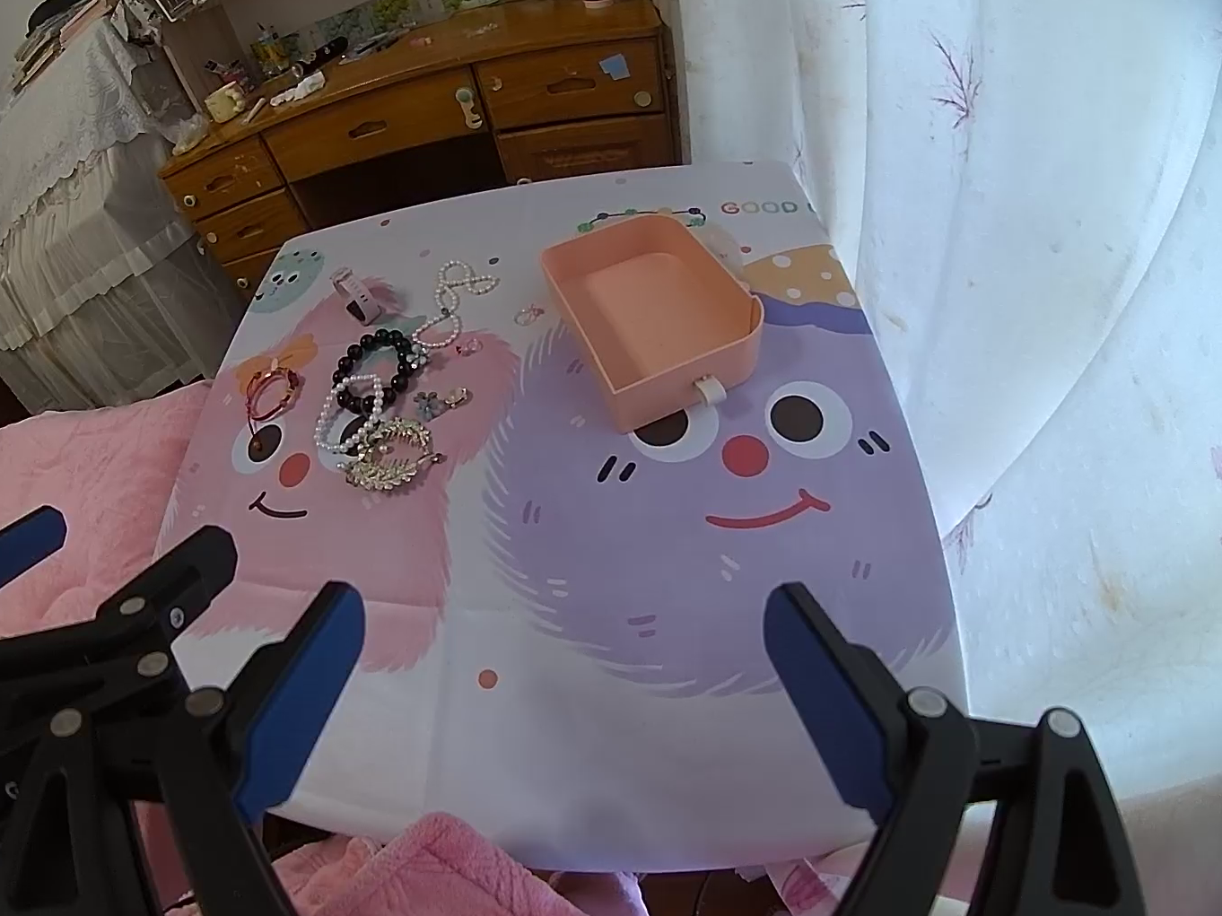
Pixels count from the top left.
What's the depth to the small pink tray near column 659, row 318?
(1) 21.2 cm (2) 92.8 cm (3) 44.4 cm (4) 194.1 cm
Answer:
(3)
I'd like to know the width of the small pink tray near column 659, row 318.
(1) 13.3 cm (2) 7.2 cm
Answer:
(1)
